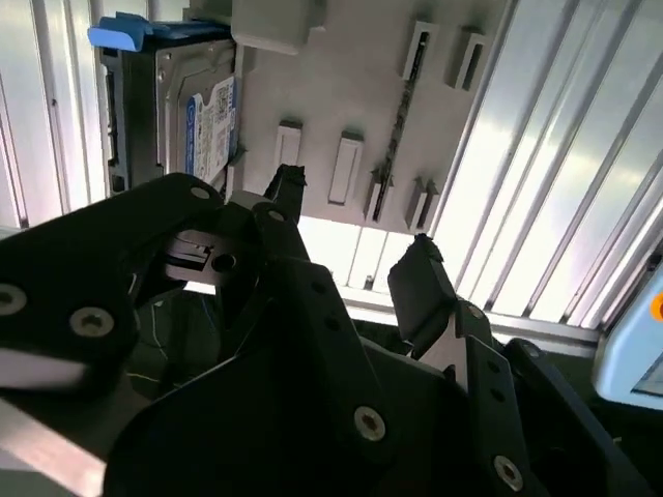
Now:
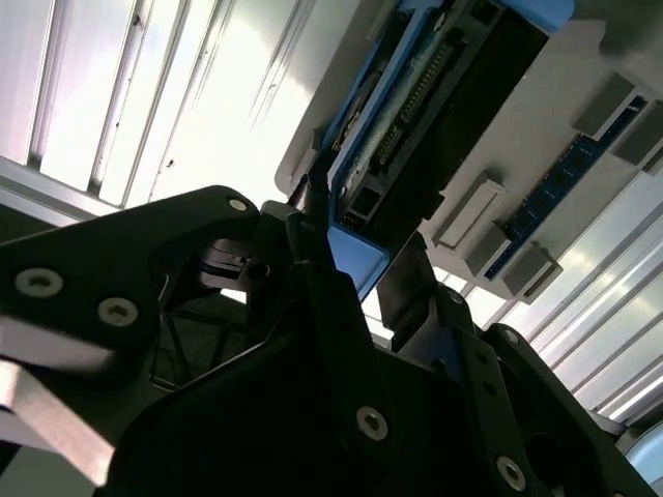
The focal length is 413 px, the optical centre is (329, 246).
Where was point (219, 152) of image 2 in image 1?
hidden
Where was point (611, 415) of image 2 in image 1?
[583, 323]
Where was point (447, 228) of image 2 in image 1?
[331, 188]
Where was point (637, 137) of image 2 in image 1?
[455, 63]
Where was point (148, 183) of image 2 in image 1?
hidden
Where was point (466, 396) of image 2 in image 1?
on the gripper
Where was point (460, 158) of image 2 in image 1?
[147, 141]
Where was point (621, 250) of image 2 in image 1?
[506, 163]
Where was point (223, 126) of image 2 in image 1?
hidden
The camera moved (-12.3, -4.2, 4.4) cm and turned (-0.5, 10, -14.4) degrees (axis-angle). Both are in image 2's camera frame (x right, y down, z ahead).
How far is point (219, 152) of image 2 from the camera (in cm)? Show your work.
In image 1: hidden, so can't triangulate
Estimated depth ≈ 26.8 cm
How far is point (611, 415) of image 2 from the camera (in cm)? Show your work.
In image 1: (583, 323)
Lens distortion: small
Corrected for the turn = (583, 323) rotated by (0.5, -10, 14.4) degrees = (469, 361)
Shift in x = 469 - 611 = -142 px
Pixels from centre = 469 - 329 = 140 px
Depth = (focal length · move right - pixels from centre · move ahead) / shift = (413 · (-12.3) - 140 · 4.4) / (-142) = (-5079.9 - 616) / (-142) = -5695.9 / (-142) = 40.1 cm
